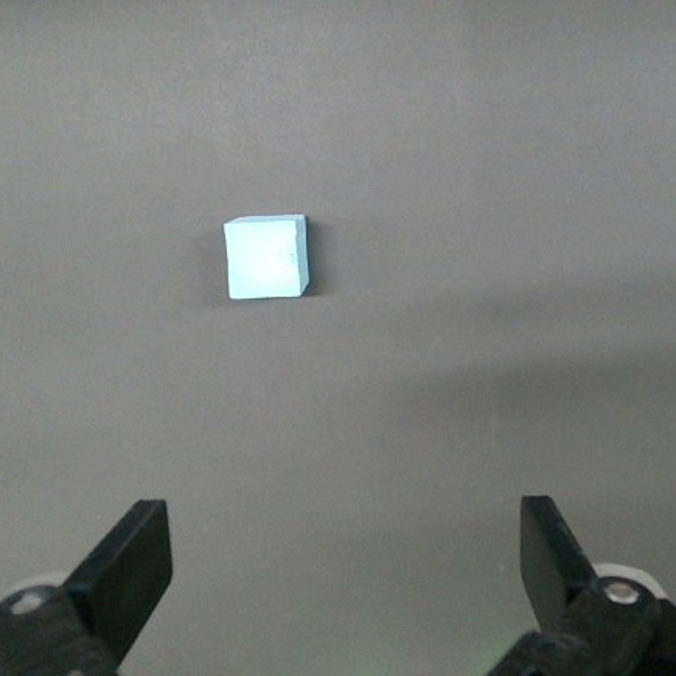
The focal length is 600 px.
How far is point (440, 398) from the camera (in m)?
0.576
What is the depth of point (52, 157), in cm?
52.6
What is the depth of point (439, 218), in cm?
53.6
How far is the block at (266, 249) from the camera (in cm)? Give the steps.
Physical size ≈ 6.5 cm
Opposite edges: (264, 217), (269, 297)
Size in pixels = √((269 - 264)² + (297 - 217)²) = 80 px
Distance = focal length · physical size / size in pixels = 600 · 6.5 / 80 = 48.8 cm
